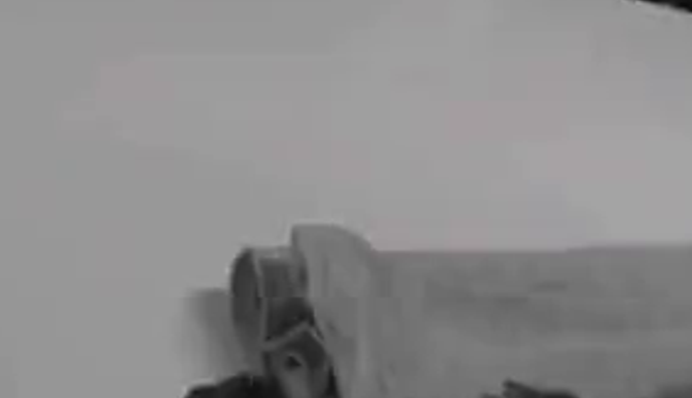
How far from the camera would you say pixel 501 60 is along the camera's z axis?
505 millimetres

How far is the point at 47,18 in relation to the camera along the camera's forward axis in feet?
1.342

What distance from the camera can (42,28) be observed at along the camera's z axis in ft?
1.318

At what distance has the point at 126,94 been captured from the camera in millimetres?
377

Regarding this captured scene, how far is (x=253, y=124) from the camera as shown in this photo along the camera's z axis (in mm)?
385

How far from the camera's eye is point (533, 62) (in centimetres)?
51.6

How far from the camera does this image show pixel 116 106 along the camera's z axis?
368 millimetres
